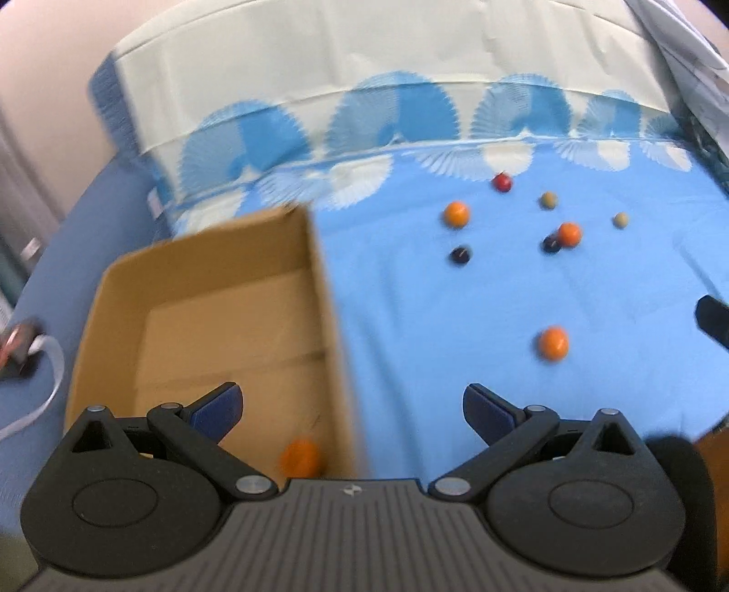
What distance separates the surface at 576,161 from the surface at 151,105?
837 mm

For this image, is the surface at 280,318 less than 200 mm away from the camera? Reply YES or NO.
NO

Where along the depth axis is the surface at 151,105, counting from the camera?
467 mm

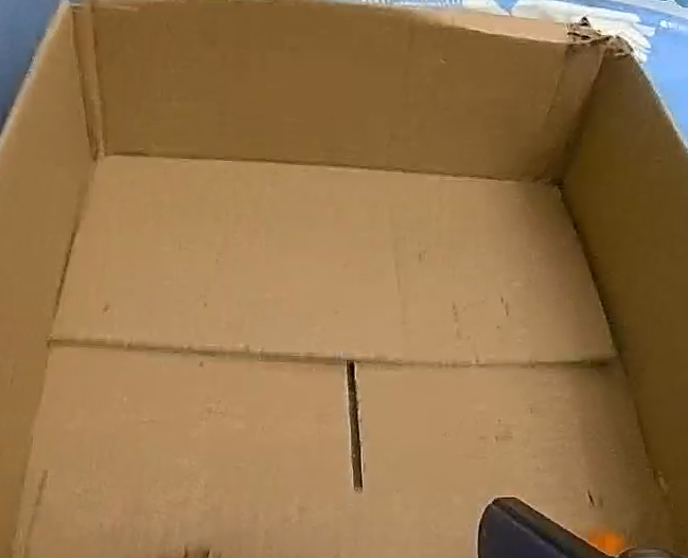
What distance separates the surface at 591,324 from the surface at 349,480?
146 mm

For this image, is the surface at 591,324 less than 590 mm away from the camera? Reply YES or NO.
YES

Where along the depth axis is the surface at 36,392, counting from the camera?
303 mm

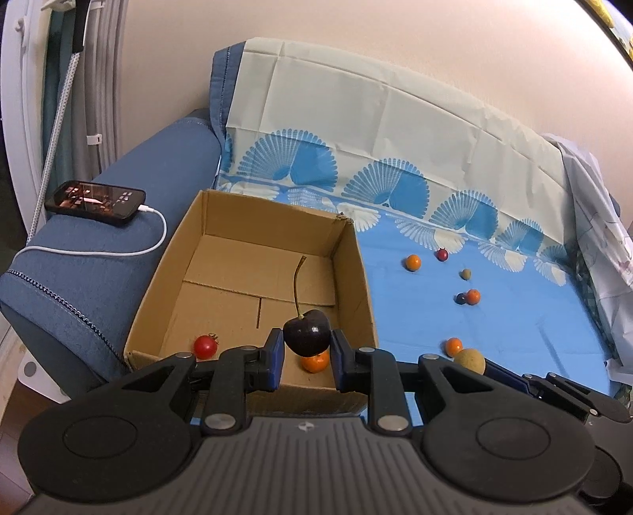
What distance separates the surface at 176,219 from the surface at 145,73?
733 mm

For this image, is the surface at 307,288 less than 1200 mm away from the camera? Reply YES or NO.
YES

Where along the depth axis is the surface at 102,196, counting from the camera?
339 mm

